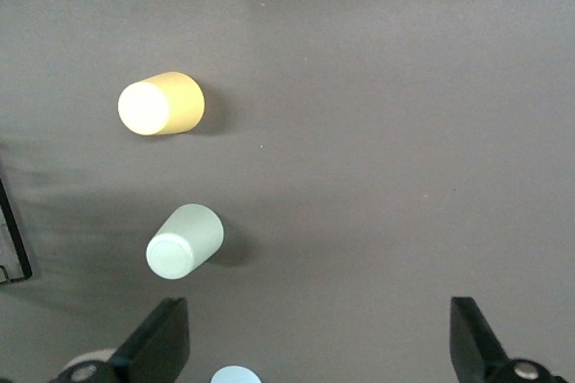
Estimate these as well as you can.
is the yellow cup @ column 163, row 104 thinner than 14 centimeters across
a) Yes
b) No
a

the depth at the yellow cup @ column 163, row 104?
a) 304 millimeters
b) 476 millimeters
b

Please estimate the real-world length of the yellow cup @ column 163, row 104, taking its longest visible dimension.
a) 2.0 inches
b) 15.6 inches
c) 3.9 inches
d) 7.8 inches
c

